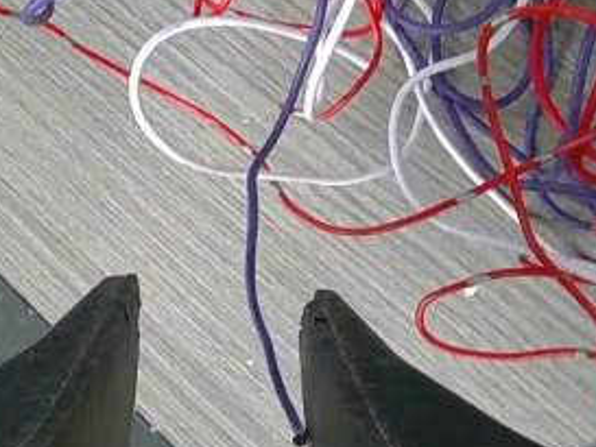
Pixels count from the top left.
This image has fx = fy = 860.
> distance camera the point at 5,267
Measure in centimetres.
about 30.3 centimetres
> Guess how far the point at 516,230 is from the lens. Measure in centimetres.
about 19.1 centimetres
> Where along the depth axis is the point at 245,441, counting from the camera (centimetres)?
about 26.8 centimetres
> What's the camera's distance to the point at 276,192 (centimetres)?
about 22.3 centimetres
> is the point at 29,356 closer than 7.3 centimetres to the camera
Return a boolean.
false
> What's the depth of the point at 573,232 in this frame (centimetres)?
about 18.4 centimetres
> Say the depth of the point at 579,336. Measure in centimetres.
about 19.3 centimetres
